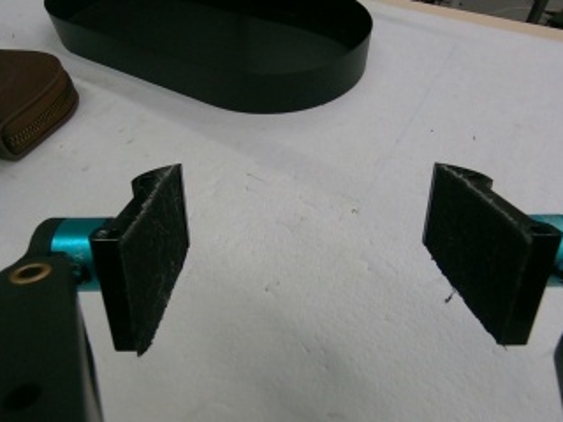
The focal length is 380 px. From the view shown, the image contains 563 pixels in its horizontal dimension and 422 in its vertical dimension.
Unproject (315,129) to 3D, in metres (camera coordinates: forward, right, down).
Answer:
(0.246, 0.022, -0.053)

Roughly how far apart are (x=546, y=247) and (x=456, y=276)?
2.8cm

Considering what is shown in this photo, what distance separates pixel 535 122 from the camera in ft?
0.811

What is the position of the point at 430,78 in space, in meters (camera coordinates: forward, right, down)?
(0.284, 0.110, -0.099)

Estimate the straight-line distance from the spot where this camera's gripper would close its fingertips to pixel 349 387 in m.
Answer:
0.070

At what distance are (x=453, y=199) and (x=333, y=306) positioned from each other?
0.083 metres

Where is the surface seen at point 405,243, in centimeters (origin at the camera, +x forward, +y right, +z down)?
(18.6, 6.0, 1.6)

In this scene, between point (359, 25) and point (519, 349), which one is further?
point (359, 25)

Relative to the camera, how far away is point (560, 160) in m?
0.223

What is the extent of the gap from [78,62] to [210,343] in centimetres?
27.4

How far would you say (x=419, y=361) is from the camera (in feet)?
0.490

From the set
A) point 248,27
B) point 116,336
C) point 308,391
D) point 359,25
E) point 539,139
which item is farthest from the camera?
point 248,27

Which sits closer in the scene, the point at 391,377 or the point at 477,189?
the point at 477,189

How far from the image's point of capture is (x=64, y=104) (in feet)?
0.827

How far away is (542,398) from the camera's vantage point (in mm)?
140

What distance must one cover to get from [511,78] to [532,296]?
0.865 ft

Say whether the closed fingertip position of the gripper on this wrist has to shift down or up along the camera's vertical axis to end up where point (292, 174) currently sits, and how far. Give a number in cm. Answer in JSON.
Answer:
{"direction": "up", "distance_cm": 2.7}

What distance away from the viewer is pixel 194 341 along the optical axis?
0.156 m

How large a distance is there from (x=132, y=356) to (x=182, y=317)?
0.079ft

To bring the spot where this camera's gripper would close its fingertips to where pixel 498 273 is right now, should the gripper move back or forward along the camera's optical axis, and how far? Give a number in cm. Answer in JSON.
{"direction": "back", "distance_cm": 3.1}

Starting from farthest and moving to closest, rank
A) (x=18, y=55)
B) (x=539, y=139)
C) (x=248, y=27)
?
1. (x=248, y=27)
2. (x=18, y=55)
3. (x=539, y=139)

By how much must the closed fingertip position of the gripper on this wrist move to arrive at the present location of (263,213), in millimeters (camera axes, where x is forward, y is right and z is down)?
(88, -17, -5)

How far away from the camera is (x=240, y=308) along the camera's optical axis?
16.5 cm

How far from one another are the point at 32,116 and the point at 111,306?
0.690ft

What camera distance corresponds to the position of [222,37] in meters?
0.333

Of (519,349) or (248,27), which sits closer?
(519,349)

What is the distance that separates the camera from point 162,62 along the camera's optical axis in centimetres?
26.3
